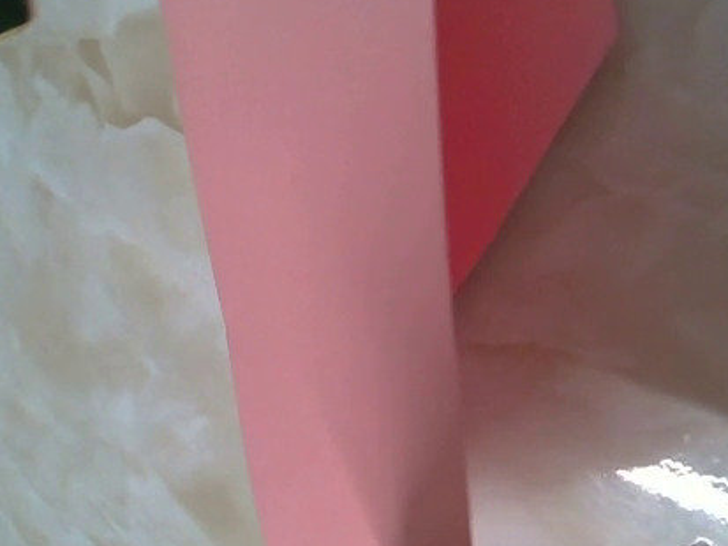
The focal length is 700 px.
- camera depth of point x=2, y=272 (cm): 23.0
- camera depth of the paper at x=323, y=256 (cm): 14.4
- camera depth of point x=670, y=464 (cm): 11.4
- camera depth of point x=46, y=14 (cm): 18.7
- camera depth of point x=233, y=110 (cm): 15.2
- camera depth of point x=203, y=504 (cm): 19.6
